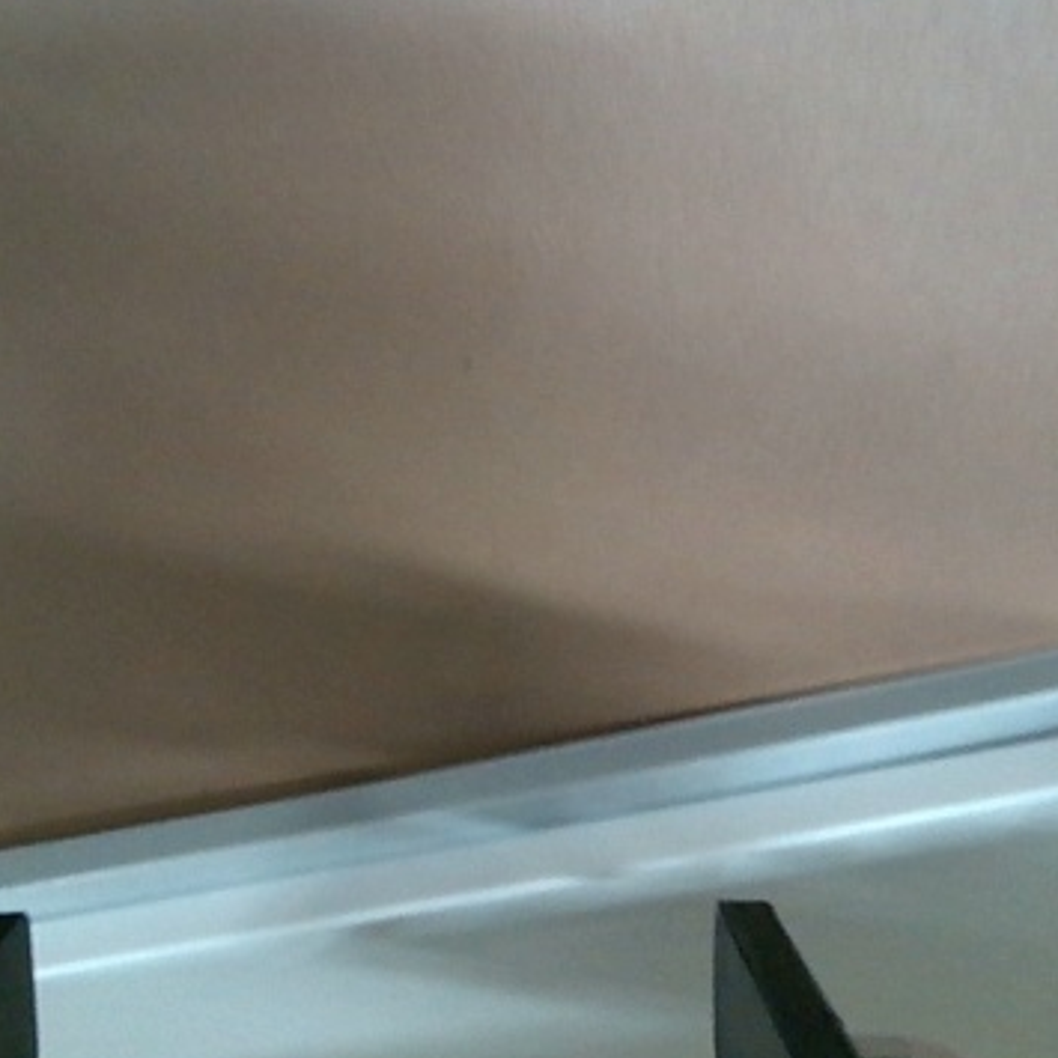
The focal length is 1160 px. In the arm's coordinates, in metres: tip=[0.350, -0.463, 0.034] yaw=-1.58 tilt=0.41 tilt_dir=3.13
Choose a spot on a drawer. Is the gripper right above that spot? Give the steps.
Drawer: pixel (388, 818)
Where the gripper would land: (389, 792)
Gap right in the image ≈ -0.001 m
Gap up in the image ≈ -0.003 m
Image right, in the arm's axes = (cos(yaw), sin(yaw)) = (cos(-1.58), sin(-1.58)) = (-0.009, -1.000)
Image up, in the arm's axes = (-sin(yaw), cos(yaw)) = (1.000, -0.009)
Move = gap right × image right + gap up × image up = -0.001 × (-0.009, -1.000) + (-0.003) × (1.000, -0.009) = (-0.003, 0.001) m
Goal = tip + move = (0.350, -0.463) + (-0.003, 0.001) = (0.347, -0.462) m
Length of the move = √((-0.003)² + 0.001²) = 0.003 m
Lined up (within 0.02 m)? 0.003 < 0.02, so yes
